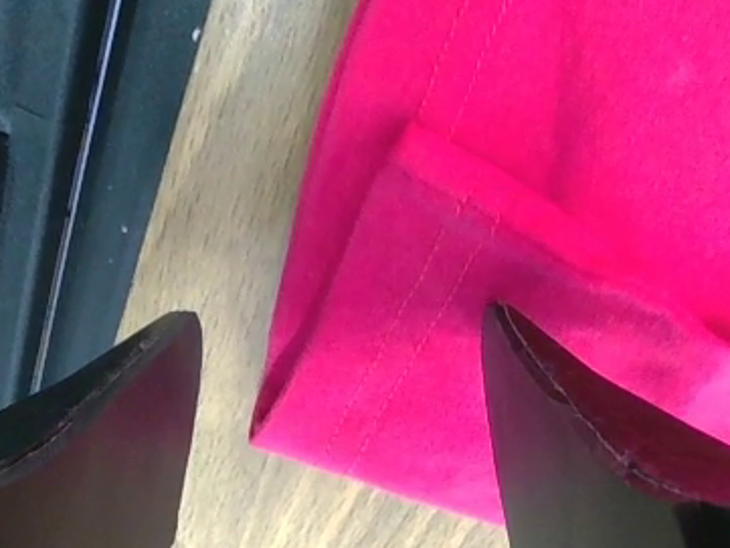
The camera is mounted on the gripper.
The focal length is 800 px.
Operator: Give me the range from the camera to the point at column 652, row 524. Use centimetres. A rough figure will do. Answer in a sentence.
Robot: The point at column 652, row 524 appears at a camera distance of 6 centimeters.
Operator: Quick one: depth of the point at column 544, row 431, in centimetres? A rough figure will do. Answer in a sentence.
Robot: Seen from the camera, the point at column 544, row 431 lies at a depth of 10 centimeters.
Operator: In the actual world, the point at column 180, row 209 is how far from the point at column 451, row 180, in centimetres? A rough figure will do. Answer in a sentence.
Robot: The Euclidean distance from the point at column 180, row 209 to the point at column 451, row 180 measures 6 centimeters.
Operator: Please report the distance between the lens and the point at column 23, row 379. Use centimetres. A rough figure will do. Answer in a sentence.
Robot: As far as I can tell, the point at column 23, row 379 is 21 centimeters from the camera.
